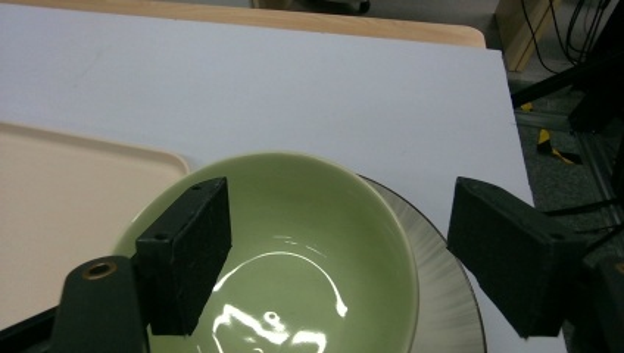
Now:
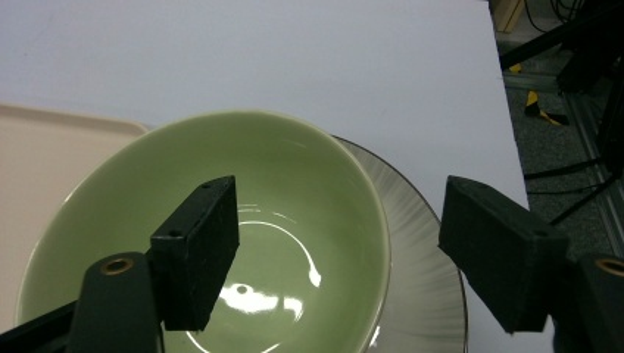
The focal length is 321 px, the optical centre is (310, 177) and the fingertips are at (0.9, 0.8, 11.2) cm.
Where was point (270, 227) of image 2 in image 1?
[297, 258]
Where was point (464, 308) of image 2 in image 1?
[483, 345]
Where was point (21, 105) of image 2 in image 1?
[70, 132]
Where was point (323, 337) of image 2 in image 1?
out of view
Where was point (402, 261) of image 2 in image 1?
[426, 295]
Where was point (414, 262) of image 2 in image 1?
[437, 297]
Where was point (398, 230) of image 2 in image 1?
[419, 265]
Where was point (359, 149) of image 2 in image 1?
[383, 188]
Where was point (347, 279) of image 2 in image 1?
[374, 312]
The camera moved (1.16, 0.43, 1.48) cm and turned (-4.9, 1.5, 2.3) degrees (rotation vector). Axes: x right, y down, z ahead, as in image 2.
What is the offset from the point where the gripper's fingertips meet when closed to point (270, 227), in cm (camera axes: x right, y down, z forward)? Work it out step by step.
Same point in image 1: (297, 258)
Lens distortion: small
With the camera's turn undone = (297, 258) rotated by (4.9, -1.5, -2.3) degrees = (292, 230)
Disparity in x = 292 - 270 = 22 px
Pixels from centre = 292 - 310 = -18 px
Depth = (focal length * move right - pixels from centre * move ahead) / disparity = (321 * 1.16 - (-18) * 1.48) / 22 = (372.36 - (-26.64)) / 22 = 399 / 22 = 18.1 cm
Right of the camera = (x - centre x) * depth / focal length = (270 - 310) * 18.1 / 321 = -2.3 cm
Down from the camera = (y - centre y) * depth / focal length = (227 - 177) * 18.1 / 321 = 2.8 cm
From the fingertips = (right, down, depth) - fingertips = (-2.3, 2.8, 18.1) - (0.9, 0.8, 11.2) = (-3.2, 2.0, 6.9) cm
Between the fingers? no
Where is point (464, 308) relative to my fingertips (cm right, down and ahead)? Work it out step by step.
Same point in image 1: (483, 345)
Lens distortion: small
With the camera's turn undone = (483, 345) rotated by (4.9, -1.5, -2.3) degrees = (472, 303)
Disparity in x = 472 - 464 = 8 px, too small to triangulate
Depth: about 13.0 cm
Right of the camera = (x - centre x) * depth / focal length = (464 - 310) * 13.0 / 321 = 6.2 cm
Down from the camera = (y - centre y) * depth / focal length = (308 - 177) * 13.0 / 321 = 5.3 cm
From the fingertips = (right, down, depth) - fingertips = (6.2, 5.3, 13.0) - (0.9, 0.8, 11.2) = (5.3, 4.5, 1.8) cm
Between the fingers? no
